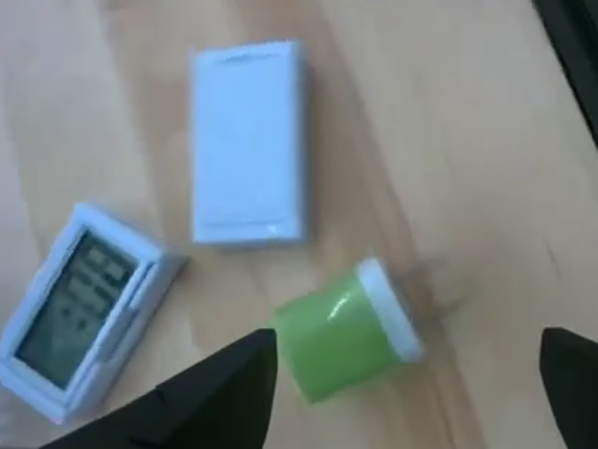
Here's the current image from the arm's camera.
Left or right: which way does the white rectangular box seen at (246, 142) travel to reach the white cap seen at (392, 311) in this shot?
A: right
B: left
A: right
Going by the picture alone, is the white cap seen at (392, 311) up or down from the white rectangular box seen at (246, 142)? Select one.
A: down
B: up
A: down
